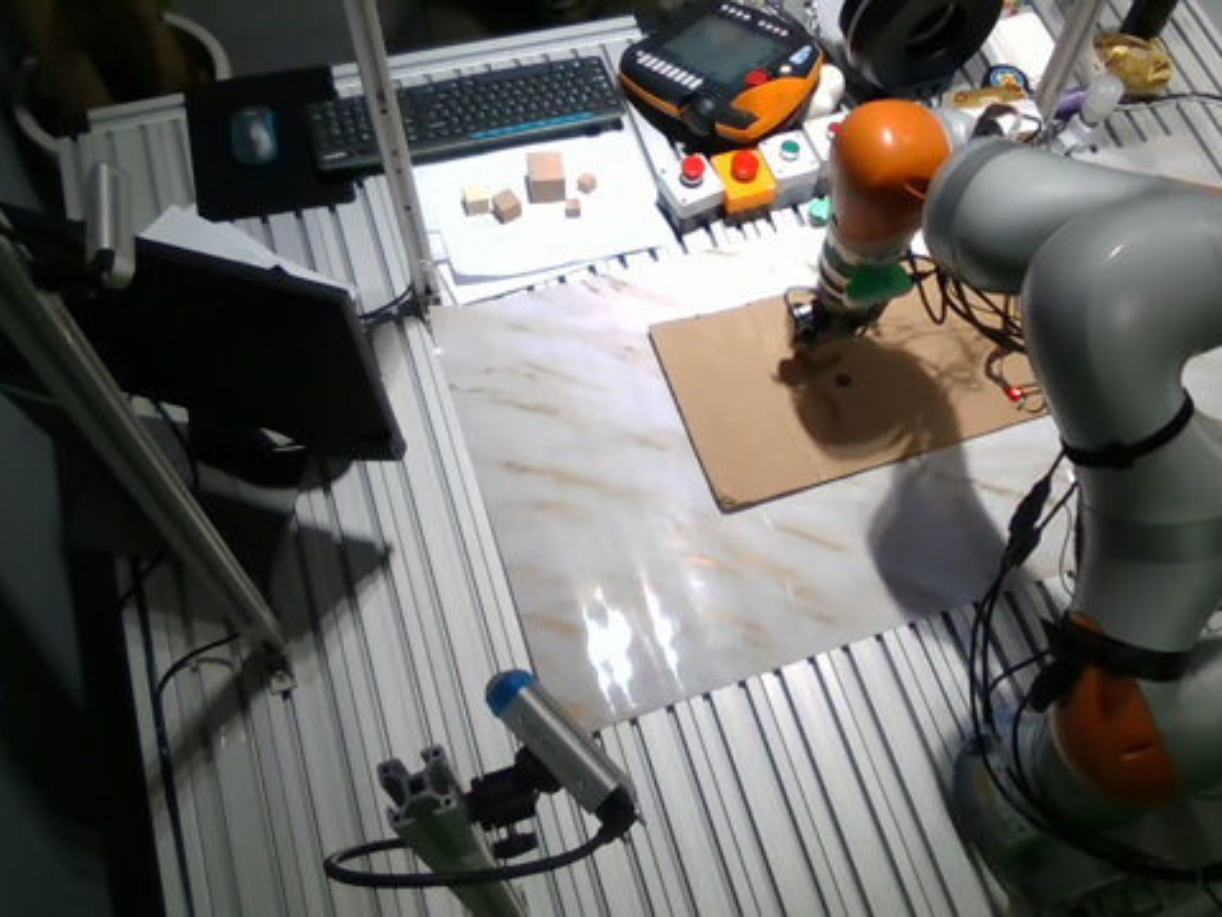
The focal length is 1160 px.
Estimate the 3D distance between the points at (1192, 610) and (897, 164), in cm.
51.2
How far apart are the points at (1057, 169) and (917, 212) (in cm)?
22.1
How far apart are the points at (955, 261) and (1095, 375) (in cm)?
23.5
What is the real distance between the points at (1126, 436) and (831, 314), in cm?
63.1
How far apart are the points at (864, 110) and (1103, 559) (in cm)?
51.5
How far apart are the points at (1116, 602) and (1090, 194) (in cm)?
34.0
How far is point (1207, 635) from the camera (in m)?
1.015
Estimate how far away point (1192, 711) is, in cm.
94.8
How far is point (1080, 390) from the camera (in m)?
0.876
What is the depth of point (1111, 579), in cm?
94.9
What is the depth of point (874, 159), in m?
1.151
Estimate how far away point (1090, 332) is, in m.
0.846
